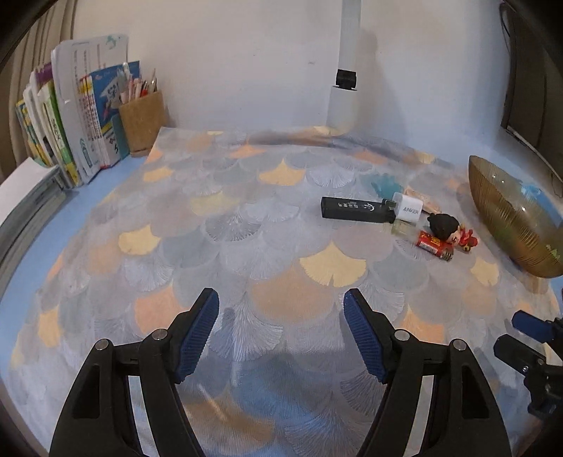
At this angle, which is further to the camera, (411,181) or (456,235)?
(411,181)

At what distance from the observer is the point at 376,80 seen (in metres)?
0.299

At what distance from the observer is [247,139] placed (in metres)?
0.325

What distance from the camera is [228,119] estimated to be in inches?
15.38

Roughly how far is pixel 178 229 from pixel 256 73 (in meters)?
0.325

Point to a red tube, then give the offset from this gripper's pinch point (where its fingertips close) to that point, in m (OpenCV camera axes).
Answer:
(433, 244), offset (0.158, -0.026, 0.050)

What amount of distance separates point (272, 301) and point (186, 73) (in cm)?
45.4

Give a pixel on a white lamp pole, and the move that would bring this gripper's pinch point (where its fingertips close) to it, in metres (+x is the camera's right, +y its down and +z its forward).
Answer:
(346, 63), offset (0.102, -0.293, 0.108)

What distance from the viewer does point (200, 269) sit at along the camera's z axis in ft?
0.554

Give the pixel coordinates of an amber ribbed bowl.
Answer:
[506, 225]

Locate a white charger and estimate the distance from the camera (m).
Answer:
(408, 210), 0.199 m

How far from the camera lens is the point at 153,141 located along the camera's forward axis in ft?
1.134

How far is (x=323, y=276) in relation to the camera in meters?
0.168

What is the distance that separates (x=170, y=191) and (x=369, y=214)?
0.787 feet

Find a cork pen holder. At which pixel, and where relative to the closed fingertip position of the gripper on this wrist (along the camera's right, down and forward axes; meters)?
(140, 121), offset (-0.262, -0.251, 0.178)

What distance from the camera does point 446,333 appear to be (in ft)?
0.403

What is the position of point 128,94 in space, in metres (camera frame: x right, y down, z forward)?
(-0.278, -0.261, 0.264)

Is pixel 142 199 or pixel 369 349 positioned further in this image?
pixel 142 199

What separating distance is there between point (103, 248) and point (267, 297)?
0.612ft

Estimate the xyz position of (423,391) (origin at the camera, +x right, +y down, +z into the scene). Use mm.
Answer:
(99, 108, 94)

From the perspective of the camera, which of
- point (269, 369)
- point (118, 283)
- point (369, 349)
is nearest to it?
point (369, 349)

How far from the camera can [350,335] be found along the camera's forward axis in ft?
0.432
